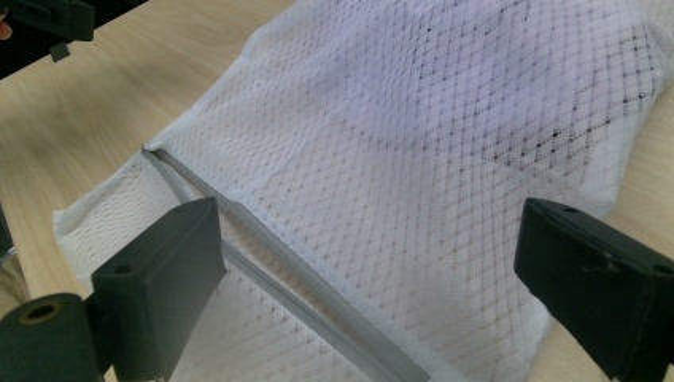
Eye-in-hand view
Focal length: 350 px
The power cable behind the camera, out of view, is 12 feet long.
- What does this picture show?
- A white mesh bag with a grey zipper lies on a light wood-look table, with the dark jaws of a gripper in the foreground.
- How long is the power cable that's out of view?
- The power cable is 12 feet long.
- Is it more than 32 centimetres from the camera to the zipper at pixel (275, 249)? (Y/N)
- N
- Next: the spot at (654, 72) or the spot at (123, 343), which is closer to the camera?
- The spot at (123, 343) is closer.
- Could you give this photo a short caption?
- White mesh bag on a table
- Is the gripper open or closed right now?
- The gripper is open.
